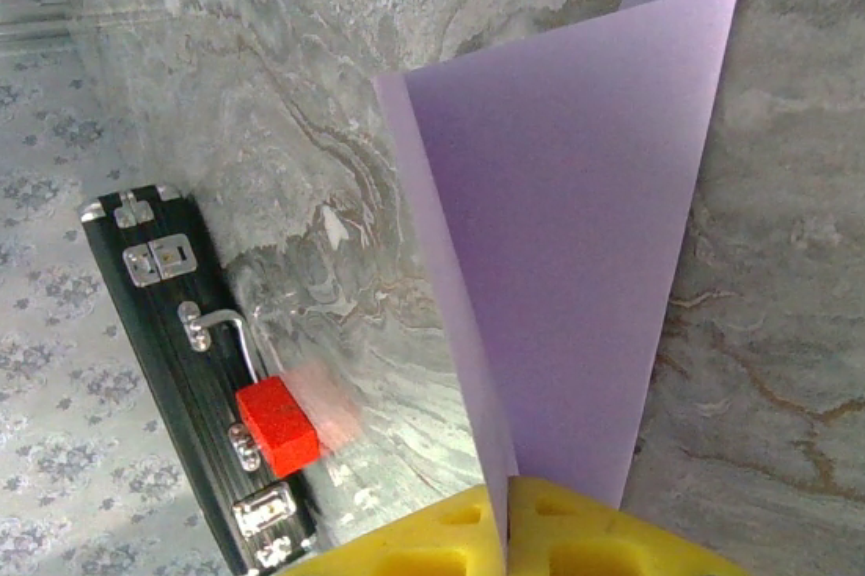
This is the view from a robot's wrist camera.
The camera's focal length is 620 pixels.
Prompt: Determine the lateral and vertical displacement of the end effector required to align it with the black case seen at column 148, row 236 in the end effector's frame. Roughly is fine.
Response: 24 cm left, then 8 cm down

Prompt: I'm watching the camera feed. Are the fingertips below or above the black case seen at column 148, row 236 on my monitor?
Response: below

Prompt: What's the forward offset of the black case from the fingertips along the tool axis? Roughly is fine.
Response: 32 cm

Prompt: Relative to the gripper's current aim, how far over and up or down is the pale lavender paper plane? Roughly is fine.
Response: 1 cm right, then 5 cm up

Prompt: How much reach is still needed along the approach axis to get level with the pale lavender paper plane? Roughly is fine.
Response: 3 cm

